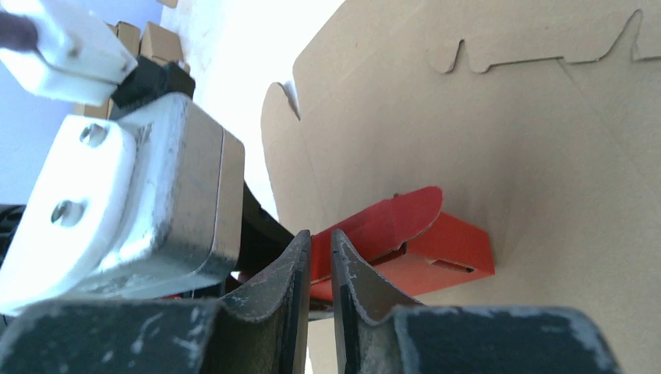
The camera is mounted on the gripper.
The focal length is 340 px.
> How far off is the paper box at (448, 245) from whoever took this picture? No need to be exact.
0.15 m
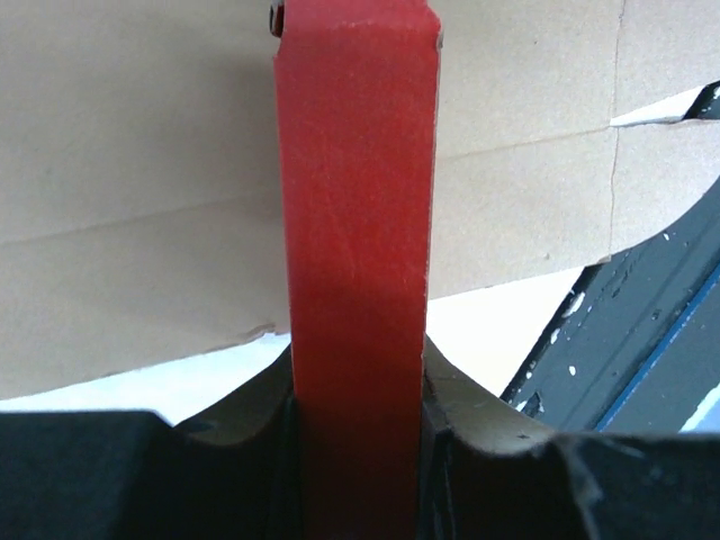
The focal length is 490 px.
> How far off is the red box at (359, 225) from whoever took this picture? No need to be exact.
0.08 m
